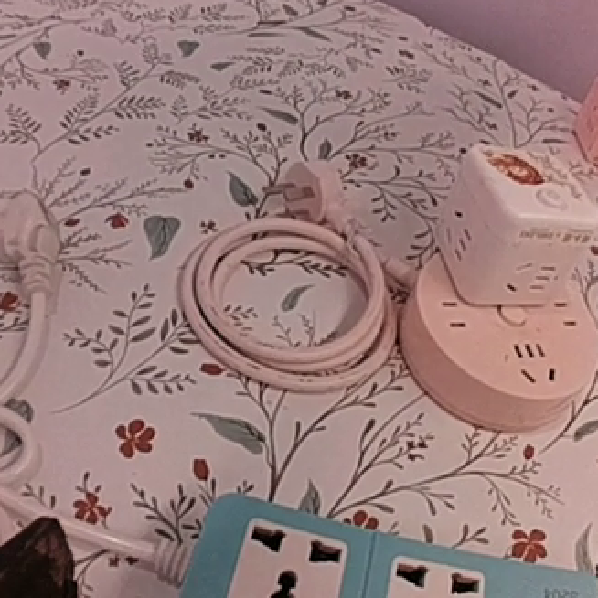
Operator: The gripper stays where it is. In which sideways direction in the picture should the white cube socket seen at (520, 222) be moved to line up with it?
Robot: Left
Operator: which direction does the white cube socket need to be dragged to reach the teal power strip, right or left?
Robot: Left
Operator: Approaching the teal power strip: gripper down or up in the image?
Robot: Down
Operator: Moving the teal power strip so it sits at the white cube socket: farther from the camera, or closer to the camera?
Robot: Farther
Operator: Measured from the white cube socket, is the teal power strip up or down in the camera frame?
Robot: Down
